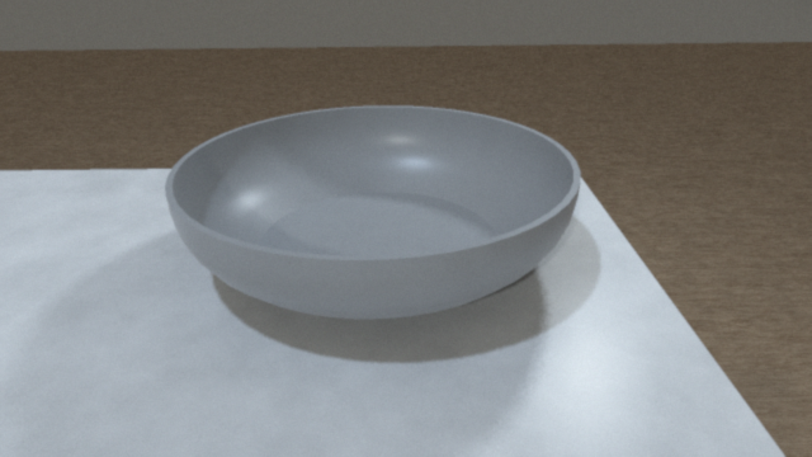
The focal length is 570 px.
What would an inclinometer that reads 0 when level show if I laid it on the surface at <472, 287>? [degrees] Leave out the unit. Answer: 68
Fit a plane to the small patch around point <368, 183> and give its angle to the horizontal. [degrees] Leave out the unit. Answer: 30
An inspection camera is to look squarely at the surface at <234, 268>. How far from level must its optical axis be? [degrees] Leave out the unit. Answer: 9
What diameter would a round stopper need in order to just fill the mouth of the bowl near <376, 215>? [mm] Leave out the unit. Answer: 241
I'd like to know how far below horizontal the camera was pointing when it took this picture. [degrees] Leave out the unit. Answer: 28
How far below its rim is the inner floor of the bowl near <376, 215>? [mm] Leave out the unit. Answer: 58
